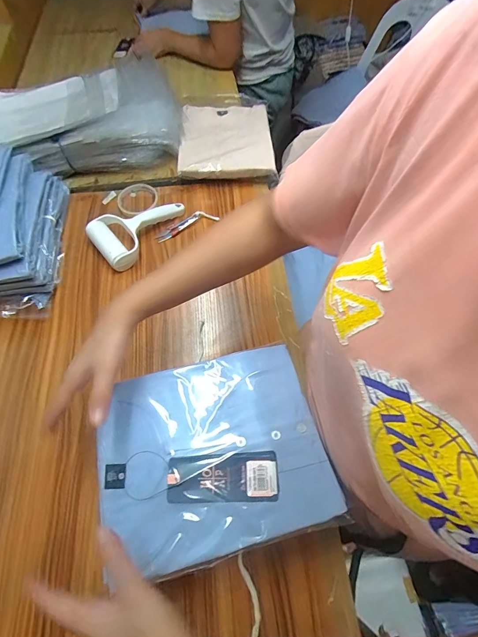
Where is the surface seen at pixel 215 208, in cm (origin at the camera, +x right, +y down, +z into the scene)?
(-5.1, -24.1, 71.9)

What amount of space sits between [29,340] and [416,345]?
57.6cm

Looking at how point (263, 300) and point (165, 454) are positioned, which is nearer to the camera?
point (165, 454)

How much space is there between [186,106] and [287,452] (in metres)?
0.843

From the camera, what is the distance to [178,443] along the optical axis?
372mm

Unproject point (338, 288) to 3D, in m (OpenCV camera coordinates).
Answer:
(0.079, -0.024, 0.262)

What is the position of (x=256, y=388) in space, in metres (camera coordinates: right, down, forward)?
(0.022, 0.087, 0.404)

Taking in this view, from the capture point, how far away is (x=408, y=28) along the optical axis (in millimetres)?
1578

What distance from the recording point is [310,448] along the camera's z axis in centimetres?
37.9

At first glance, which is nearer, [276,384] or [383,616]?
[276,384]

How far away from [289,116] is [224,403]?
179.2 centimetres

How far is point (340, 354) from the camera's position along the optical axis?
0.261m

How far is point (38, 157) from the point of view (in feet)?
2.183

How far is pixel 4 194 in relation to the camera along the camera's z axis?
1.805ft

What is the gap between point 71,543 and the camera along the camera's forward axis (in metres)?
0.413

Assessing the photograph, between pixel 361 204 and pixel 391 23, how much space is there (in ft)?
6.226

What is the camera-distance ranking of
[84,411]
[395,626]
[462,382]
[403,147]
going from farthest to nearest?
[395,626]
[84,411]
[403,147]
[462,382]

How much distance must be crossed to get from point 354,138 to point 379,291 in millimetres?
123

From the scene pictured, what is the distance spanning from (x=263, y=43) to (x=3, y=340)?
104.2cm

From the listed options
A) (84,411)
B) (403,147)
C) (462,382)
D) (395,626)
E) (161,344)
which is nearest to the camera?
(462,382)

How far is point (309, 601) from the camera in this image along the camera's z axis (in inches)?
15.06

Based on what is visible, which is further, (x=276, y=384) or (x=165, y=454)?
(x=276, y=384)

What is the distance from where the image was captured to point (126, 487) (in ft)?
1.170
